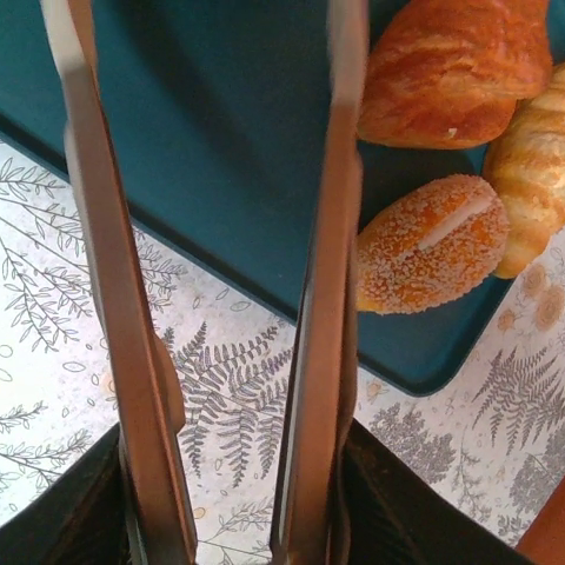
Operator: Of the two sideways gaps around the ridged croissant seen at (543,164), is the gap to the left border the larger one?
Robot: yes
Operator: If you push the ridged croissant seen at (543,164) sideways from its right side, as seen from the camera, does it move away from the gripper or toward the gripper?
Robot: toward the gripper
